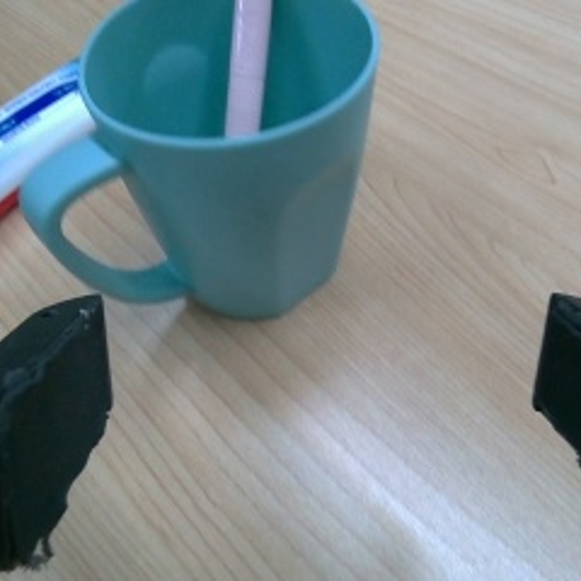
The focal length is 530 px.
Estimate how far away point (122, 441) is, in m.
0.193
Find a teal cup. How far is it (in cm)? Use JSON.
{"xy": [245, 199], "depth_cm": 14.7}
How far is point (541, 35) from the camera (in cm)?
31.1
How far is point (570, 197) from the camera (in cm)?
24.3
